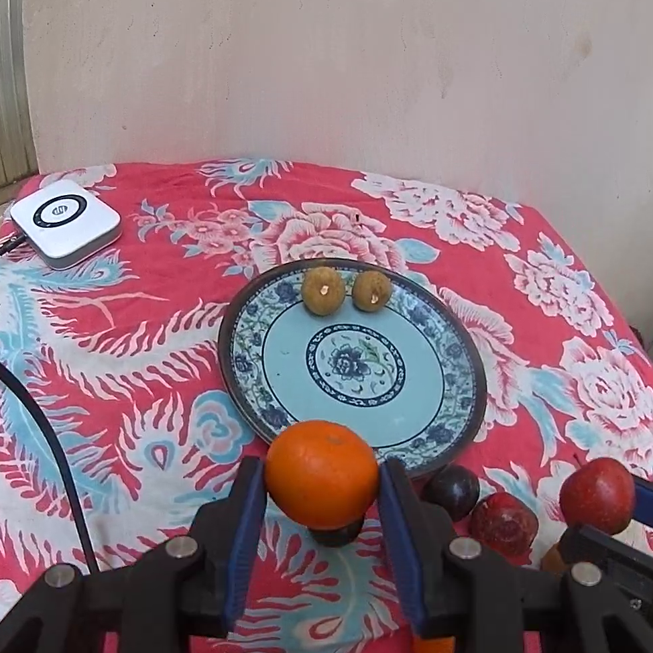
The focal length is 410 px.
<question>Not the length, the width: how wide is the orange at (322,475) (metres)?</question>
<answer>~0.032 metres</answer>
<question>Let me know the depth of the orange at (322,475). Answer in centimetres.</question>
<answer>~10.8 centimetres</answer>
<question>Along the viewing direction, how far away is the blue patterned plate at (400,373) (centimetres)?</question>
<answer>~22.9 centimetres</answer>
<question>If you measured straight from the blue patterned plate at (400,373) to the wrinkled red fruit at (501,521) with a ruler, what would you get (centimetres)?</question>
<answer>~10.0 centimetres</answer>
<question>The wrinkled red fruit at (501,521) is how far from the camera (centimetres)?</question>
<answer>~16.1 centimetres</answer>
